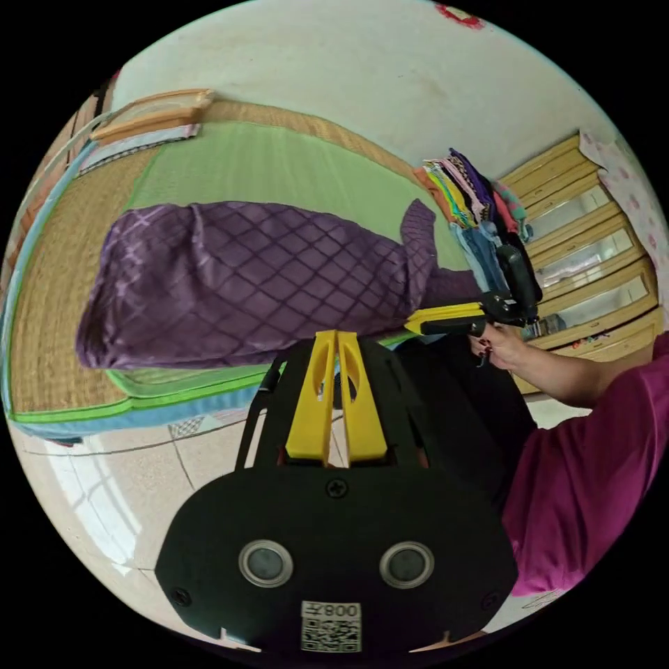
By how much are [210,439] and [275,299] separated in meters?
0.83

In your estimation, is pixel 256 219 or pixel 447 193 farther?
pixel 447 193

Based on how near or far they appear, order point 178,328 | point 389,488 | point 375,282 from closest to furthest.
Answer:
1. point 389,488
2. point 178,328
3. point 375,282

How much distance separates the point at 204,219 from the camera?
0.28m

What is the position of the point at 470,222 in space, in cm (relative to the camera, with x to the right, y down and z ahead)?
(99.3, -87.4, 111.4)

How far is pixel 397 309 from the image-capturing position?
46.6 centimetres

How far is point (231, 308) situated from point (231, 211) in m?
0.21

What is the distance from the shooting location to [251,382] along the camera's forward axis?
0.906 ft

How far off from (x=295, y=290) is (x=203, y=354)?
0.623 feet

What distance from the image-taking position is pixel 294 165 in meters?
0.47

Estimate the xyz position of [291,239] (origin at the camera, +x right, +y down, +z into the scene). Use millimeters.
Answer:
(-94, -206, 368)

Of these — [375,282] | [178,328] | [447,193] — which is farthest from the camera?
[447,193]

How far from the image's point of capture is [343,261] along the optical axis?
0.42 metres

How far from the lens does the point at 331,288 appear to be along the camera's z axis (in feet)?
1.27

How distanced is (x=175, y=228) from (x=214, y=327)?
207 mm

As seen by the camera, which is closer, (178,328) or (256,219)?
(178,328)

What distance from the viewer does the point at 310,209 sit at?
1.478ft

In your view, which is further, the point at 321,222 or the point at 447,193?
the point at 447,193

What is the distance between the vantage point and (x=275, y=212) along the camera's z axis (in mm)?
347

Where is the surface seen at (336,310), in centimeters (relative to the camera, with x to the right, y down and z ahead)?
(-0.2, -5.6, 37.7)

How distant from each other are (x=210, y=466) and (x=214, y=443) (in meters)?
0.12

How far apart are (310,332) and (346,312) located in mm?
92

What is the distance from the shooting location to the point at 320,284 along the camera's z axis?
1.240 feet
